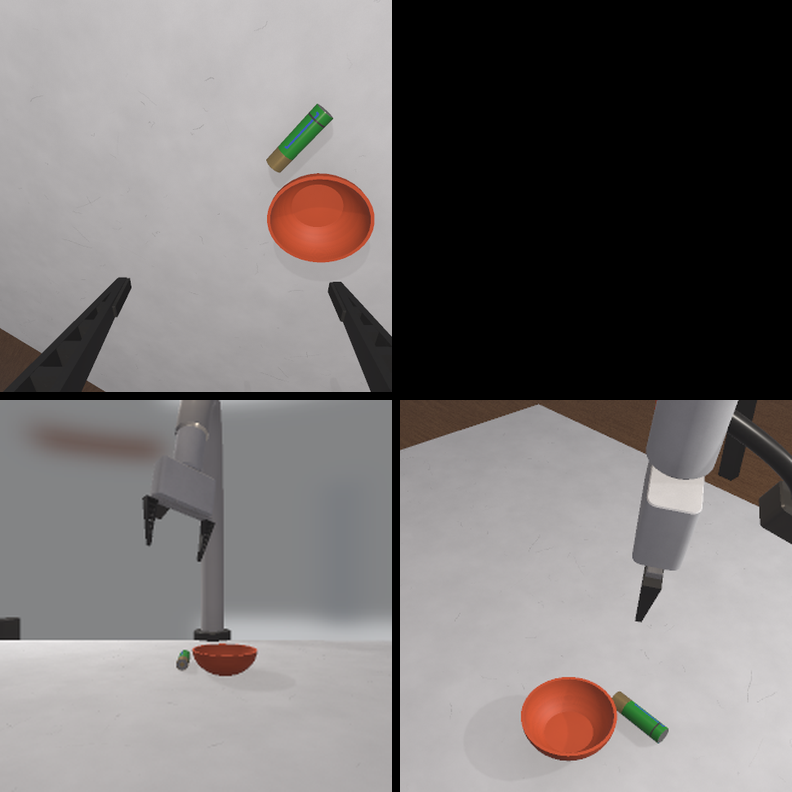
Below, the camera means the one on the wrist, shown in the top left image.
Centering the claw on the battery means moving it 6 cm to the right and 3 cm up.
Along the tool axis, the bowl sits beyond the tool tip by 16 cm.
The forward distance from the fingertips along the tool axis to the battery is 14 cm.
